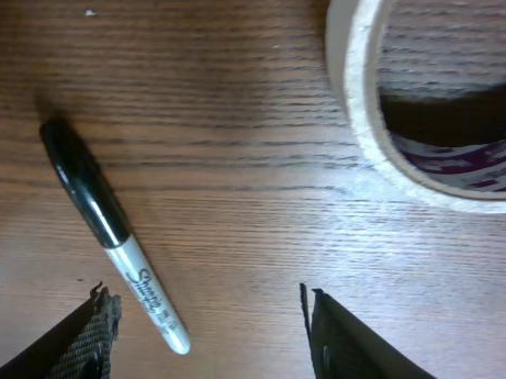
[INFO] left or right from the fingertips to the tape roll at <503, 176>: right
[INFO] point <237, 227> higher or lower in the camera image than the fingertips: higher
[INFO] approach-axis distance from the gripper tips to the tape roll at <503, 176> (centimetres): 2
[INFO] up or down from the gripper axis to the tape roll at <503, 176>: up
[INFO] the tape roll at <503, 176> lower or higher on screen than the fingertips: higher
